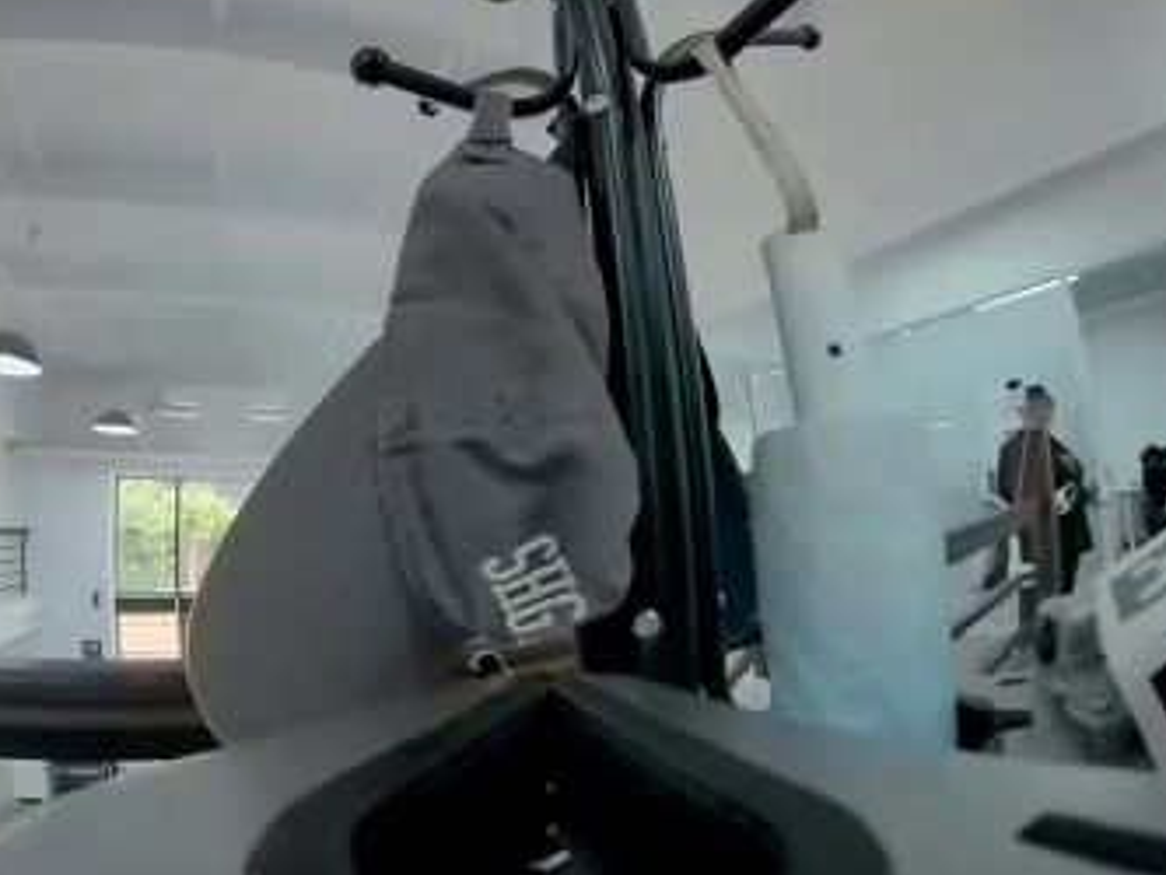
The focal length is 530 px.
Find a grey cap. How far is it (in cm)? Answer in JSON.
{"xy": [456, 498], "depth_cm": 14.9}
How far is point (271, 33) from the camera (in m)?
2.484
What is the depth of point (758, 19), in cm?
20.3
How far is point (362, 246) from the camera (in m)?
4.550
